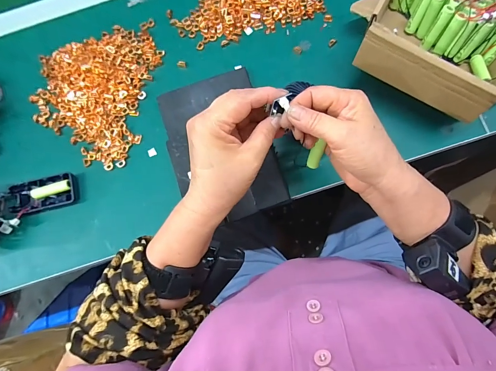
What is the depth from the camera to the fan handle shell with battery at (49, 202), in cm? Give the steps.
Edges: (8, 203), (77, 186)
Actual span parallel to the image plane ≈ 10.1 cm
Span in pixels = √((77 − 8)² + (203 − 186)²) = 71 px
Focal length ≈ 270 px
Depth = focal length × actual span / span in pixels = 270 × 10.1 / 71 = 38.4 cm
